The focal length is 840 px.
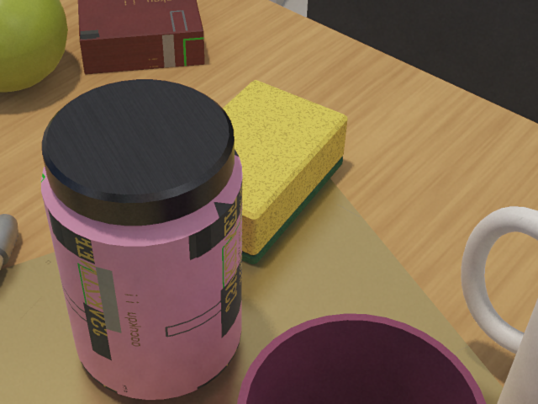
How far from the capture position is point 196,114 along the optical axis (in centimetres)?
31.6

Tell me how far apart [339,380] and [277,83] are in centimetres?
25.4

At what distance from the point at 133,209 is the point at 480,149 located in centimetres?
27.2

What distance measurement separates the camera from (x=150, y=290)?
31.1 centimetres

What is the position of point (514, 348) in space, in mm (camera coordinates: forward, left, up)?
(358, -104, -62)

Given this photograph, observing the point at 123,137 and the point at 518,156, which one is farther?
the point at 518,156

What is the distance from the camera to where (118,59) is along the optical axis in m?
0.534

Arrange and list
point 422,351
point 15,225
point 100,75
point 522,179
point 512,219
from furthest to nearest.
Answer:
point 100,75
point 522,179
point 15,225
point 512,219
point 422,351

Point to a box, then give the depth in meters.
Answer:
(139, 34), 0.526 meters

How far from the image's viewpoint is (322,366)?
0.322m

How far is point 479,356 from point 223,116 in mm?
171

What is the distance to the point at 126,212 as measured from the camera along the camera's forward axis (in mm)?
286

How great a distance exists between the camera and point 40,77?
0.508 meters

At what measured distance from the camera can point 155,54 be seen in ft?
1.761

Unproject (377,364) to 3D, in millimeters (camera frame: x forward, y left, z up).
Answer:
(320, -41, -62)

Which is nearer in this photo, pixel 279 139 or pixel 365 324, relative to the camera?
pixel 365 324

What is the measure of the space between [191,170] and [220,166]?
11 mm

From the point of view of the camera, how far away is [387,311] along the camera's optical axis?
0.406m
